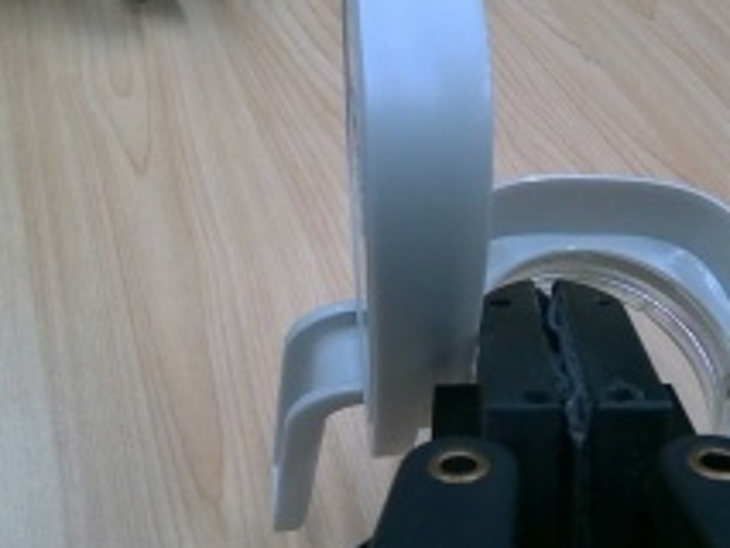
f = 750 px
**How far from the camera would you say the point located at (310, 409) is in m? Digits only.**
0.154

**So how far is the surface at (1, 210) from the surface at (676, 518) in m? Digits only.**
0.280

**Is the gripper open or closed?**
The gripper looks closed.

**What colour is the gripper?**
Black.

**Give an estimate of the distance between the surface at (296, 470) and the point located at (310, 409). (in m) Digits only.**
0.022

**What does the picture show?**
A black gripper is next to a pale plastic object with a curved, clear rim, on a wood-grain surface.

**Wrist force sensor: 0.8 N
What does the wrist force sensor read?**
The wrist force sensor reads 0.8 N.

